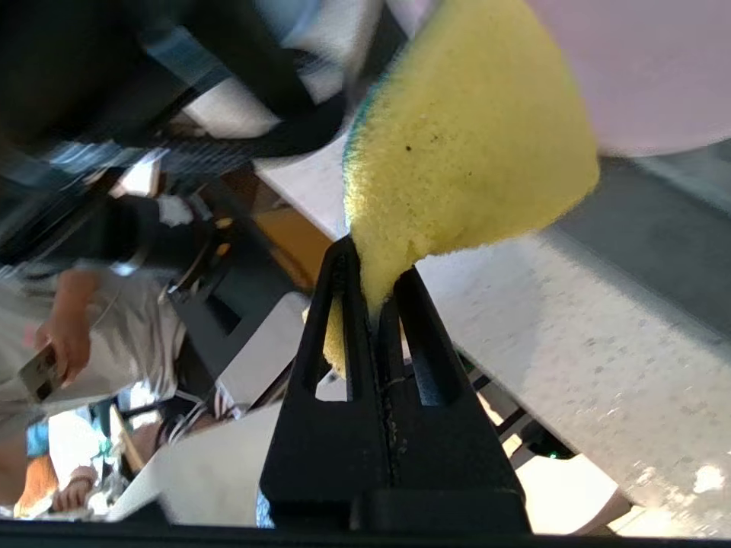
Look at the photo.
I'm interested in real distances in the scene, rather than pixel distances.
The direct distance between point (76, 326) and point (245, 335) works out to 23 in.
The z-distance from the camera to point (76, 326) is 36 in.
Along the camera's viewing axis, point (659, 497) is 12 in out.
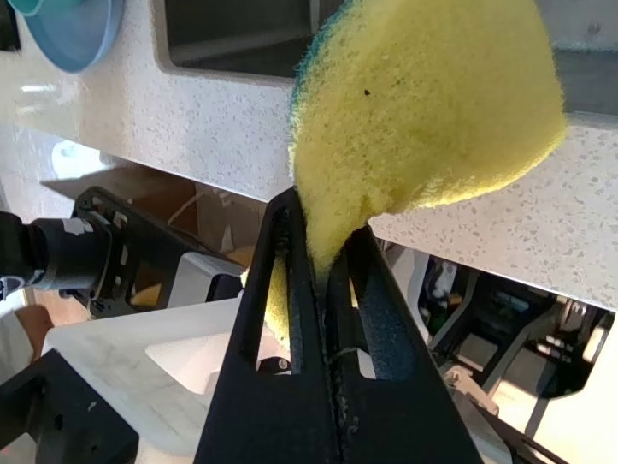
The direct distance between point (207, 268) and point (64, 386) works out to 11 in.
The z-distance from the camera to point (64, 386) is 12 in.
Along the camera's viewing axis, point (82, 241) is 25 in out.
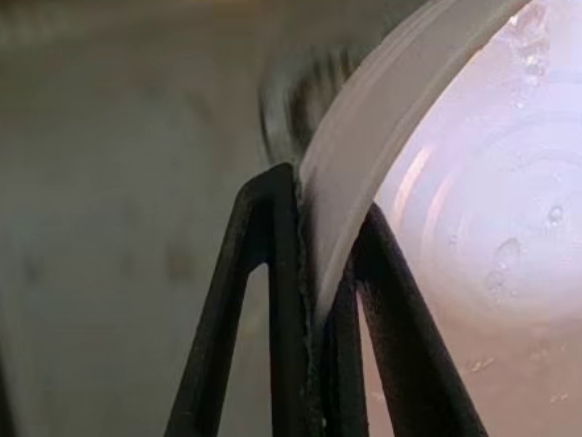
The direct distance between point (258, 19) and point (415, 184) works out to 14 in.
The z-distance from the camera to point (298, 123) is 20 in.
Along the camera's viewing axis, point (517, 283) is 7 in out.
